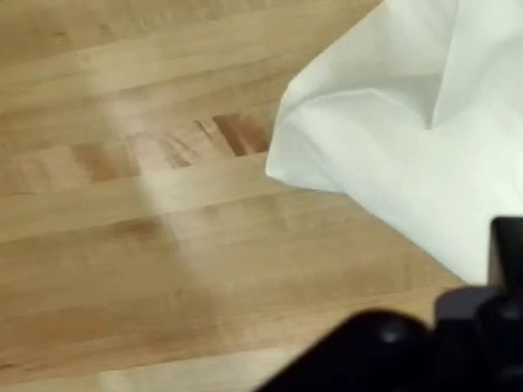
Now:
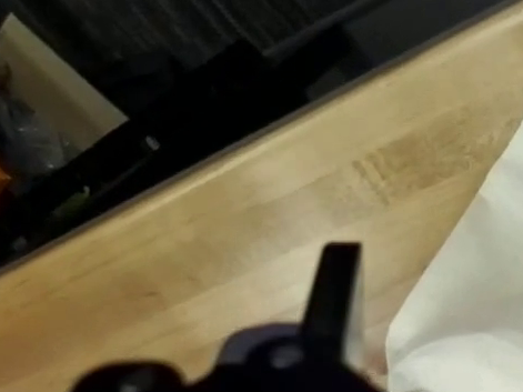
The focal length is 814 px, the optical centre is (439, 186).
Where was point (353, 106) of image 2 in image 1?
out of view
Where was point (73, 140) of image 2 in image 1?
out of view
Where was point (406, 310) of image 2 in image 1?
[306, 73]
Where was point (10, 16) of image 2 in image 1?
out of view
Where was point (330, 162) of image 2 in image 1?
out of view
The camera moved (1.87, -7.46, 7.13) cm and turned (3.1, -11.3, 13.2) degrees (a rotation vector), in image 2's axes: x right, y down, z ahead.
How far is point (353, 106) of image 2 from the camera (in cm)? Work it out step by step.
Match in image 1: out of view, so can't triangulate
Depth: about 35.2 cm
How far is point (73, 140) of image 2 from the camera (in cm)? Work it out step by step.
Match in image 1: out of view, so can't triangulate
Depth: about 135.8 cm
